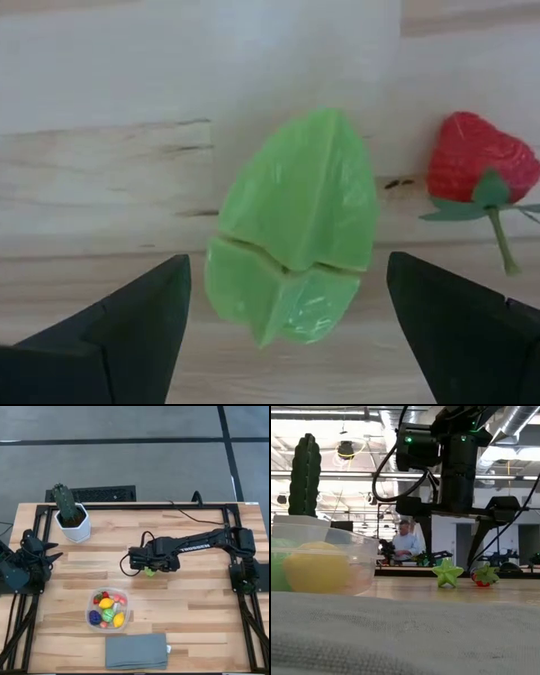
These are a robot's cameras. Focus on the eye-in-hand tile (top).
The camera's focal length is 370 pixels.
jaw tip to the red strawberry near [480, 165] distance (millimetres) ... 64
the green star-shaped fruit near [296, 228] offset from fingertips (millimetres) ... right by 1, then up by 14, then back by 2
